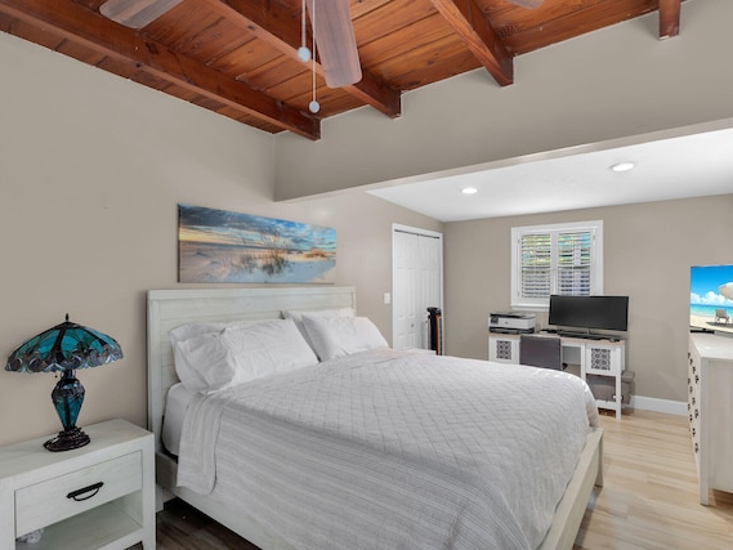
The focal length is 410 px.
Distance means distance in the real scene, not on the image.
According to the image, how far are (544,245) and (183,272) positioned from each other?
402 cm

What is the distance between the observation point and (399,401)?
201 cm

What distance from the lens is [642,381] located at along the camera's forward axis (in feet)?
13.9

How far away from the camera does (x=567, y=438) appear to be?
1.92 meters

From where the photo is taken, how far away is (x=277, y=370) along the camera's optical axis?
2497 millimetres

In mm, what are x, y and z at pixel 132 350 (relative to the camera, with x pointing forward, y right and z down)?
(2361, -1383, 448)

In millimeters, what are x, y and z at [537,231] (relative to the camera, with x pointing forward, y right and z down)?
(4879, 2032, -520)

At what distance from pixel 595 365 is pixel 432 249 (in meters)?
2.25

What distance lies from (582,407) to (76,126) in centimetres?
318

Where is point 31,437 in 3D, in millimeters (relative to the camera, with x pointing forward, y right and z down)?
(1979, -1666, 807)

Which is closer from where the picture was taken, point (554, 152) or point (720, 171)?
point (554, 152)

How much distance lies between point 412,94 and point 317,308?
184 cm

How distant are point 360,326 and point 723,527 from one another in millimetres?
2477

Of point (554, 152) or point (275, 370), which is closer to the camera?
point (554, 152)

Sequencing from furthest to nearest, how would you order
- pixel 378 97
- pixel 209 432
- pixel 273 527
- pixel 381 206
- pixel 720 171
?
pixel 381 206 → pixel 720 171 → pixel 378 97 → pixel 209 432 → pixel 273 527

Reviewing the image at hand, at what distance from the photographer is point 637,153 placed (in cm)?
301

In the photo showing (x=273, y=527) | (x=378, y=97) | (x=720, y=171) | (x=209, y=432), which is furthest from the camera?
(x=720, y=171)

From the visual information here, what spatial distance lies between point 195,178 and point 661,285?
4.40 metres

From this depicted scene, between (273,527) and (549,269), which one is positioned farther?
(549,269)

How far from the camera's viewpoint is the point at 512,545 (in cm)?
121

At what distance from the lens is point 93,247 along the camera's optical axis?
7.24ft

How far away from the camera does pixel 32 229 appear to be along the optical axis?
6.53 ft

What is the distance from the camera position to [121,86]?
234 cm
